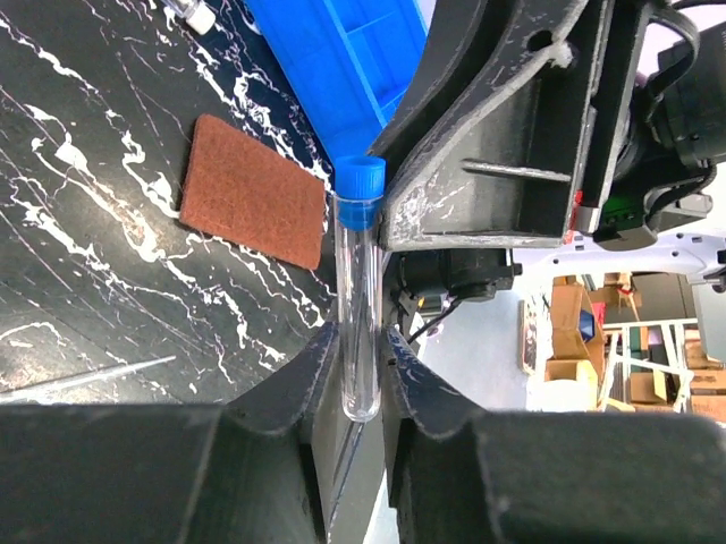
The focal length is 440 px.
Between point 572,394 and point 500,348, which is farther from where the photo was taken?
point 572,394

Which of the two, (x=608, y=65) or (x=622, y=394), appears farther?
(x=622, y=394)

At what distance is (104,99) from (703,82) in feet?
1.160

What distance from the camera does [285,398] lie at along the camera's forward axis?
0.082 m

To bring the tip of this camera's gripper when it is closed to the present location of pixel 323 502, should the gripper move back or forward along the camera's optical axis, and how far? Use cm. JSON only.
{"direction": "back", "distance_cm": 7.1}

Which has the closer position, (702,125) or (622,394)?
(702,125)

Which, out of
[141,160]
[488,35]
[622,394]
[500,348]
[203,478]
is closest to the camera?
[203,478]

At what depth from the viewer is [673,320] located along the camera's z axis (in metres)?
3.380

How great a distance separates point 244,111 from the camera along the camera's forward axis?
41.1cm

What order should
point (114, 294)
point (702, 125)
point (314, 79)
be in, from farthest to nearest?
point (314, 79), point (114, 294), point (702, 125)

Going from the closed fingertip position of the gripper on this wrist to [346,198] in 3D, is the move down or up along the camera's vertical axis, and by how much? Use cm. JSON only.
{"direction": "up", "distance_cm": 3.8}

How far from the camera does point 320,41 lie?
1.360ft

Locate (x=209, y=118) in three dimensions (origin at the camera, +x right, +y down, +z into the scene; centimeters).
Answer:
(-12.9, -13.2, 36.6)

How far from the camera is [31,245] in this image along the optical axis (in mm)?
264

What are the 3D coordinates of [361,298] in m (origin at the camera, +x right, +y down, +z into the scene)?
(-0.001, 0.006, 0.123)

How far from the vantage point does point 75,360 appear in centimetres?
27.4

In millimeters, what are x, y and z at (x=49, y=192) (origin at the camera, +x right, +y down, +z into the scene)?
(-198, -53, 275)

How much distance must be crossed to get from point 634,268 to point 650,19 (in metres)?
0.353

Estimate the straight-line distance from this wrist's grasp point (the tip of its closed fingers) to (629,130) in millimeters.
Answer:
164

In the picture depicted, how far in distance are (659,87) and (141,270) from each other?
325 millimetres

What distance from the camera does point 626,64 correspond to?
15.0 cm

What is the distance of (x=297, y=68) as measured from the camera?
17.46 inches

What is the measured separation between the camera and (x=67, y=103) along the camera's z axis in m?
0.291

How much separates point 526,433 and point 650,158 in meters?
0.269

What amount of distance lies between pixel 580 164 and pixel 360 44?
0.490 metres

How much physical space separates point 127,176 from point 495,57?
0.277 m

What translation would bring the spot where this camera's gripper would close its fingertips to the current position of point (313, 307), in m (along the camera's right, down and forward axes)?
(-0.049, 0.012, 0.298)
